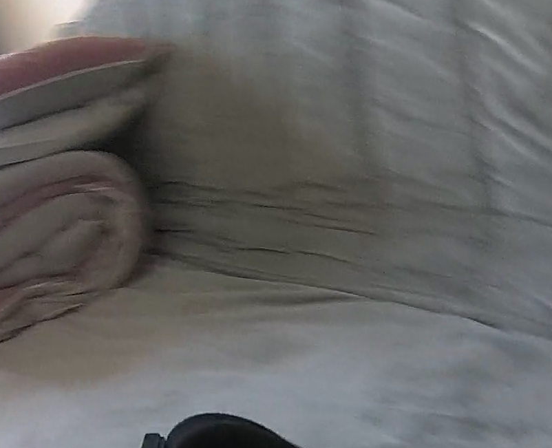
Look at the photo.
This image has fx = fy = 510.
**distance camera the surface at x=269, y=283
(Unit: centimetres) No need to be exact. Number only.**
63

**dist the surface at x=254, y=280 to the surface at x=139, y=27? (Unit: centimetres) No need to be exact. Number only.**
58

**Quick one: depth of the surface at x=440, y=201? (Unit: centimetres) No need to be exact. Number only.**
46

**How far does the surface at x=129, y=66 lie from the point of view of this shot? (Unit: centimetres) No need to be exact. Number only.**
89

**Give me the direct distance from the surface at x=152, y=295 to the surface at x=269, y=283. (Unit: centimetres) No need to be exact. Number only.**
21

**how about the surface at x=254, y=280, is it farther than 100 cm from the camera**
No

